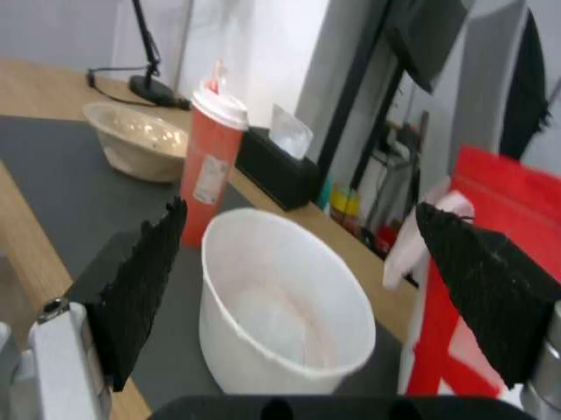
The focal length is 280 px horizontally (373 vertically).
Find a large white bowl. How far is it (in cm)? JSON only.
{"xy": [142, 146], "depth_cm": 49.8}
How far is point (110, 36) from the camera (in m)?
1.25
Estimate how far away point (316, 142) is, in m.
1.05
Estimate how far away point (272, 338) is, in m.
0.41
